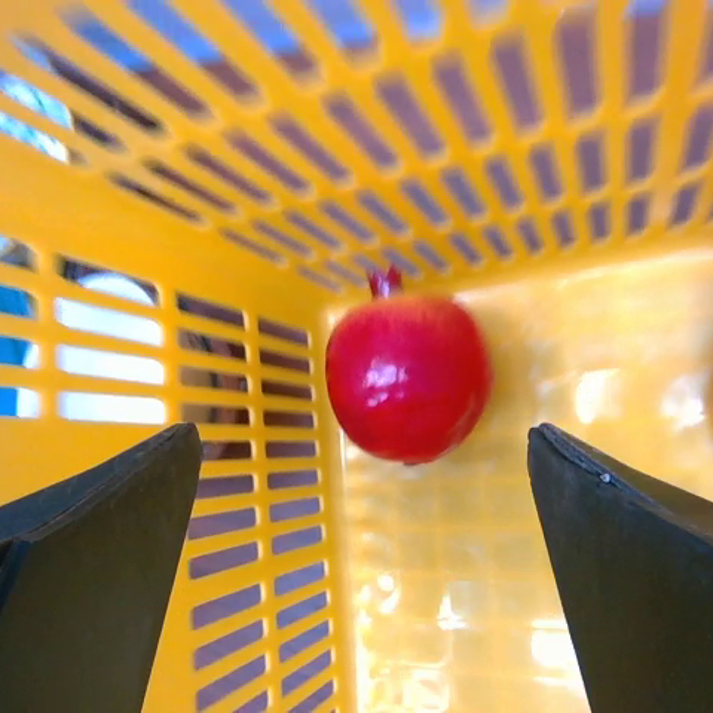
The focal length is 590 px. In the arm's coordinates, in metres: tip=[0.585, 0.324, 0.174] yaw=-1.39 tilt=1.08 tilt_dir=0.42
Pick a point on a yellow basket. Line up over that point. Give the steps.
Yellow basket: at (588, 170)
Spot straight below the gripper: (488, 444)
Error right in the picture ≈ 0.056 m
Error up in the picture ≈ 0.090 m
Picture right, in the arm's axes = (cos(yaw), sin(yaw)) = (cos(-1.39), sin(-1.39)) = (0.180, -0.984)
Picture up, in the arm's axes = (-sin(yaw), cos(yaw)) = (0.984, 0.180)
Move = error right × picture right + error up × picture up = 0.056 × (0.180, -0.984) + 0.090 × (0.984, 0.180) = (0.099, -0.039) m
Target = tip + move = (0.585, 0.324) + (0.099, -0.039) = (0.684, 0.285) m
Length of the move = √(0.099² + (-0.039)²) = 0.106 m
Lined up already (within 0.02 m)? 0.106 ≥ 0.02, so no
